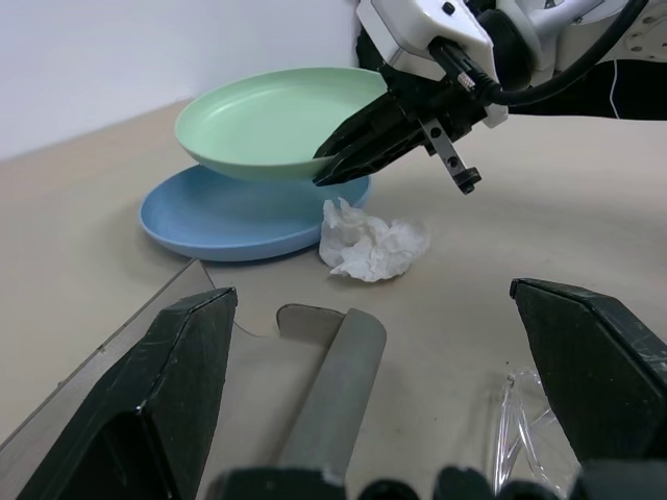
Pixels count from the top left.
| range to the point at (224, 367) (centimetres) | 9.2 |
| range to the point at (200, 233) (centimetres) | 31.9 |
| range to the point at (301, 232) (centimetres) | 27.5 |
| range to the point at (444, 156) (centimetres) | 22.1 |
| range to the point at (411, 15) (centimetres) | 17.0 |
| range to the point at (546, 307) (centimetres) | 8.7 |
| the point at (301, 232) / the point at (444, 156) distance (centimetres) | 10.5 |
